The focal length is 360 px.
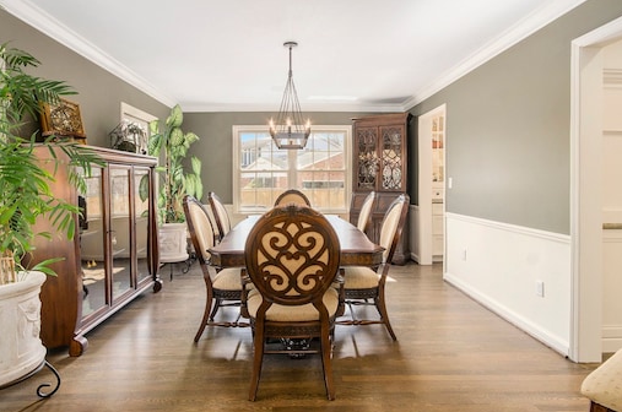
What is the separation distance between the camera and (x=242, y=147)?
5.91m

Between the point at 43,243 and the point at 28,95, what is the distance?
0.96m

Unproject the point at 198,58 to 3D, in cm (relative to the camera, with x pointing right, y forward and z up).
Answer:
(-117, 358, 153)

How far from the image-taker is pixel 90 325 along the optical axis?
255 cm

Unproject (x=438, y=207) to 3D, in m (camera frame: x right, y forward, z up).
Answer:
(1.91, 5.47, -0.02)

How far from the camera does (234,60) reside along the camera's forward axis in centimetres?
365

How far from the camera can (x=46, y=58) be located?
267 cm

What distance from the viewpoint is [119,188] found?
2968mm

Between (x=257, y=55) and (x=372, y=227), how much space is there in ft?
9.75

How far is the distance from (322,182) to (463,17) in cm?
355

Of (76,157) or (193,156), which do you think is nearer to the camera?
(76,157)

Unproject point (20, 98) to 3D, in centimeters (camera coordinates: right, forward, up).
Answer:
(-162, 189, 60)

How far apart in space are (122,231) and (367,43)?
2.77 metres

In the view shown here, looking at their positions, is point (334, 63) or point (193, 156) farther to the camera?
point (193, 156)

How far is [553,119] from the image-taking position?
102 inches

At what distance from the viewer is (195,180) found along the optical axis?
516 cm

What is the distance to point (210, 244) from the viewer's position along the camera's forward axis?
2.85 metres

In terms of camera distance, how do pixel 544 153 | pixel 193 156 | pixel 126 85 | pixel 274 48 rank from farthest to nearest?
pixel 193 156, pixel 126 85, pixel 274 48, pixel 544 153

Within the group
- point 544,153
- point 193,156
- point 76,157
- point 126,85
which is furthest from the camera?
point 193,156

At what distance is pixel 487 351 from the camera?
2.55m

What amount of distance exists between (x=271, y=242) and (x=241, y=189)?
14.1 feet

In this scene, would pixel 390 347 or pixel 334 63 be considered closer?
pixel 390 347

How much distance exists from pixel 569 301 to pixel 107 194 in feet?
11.3
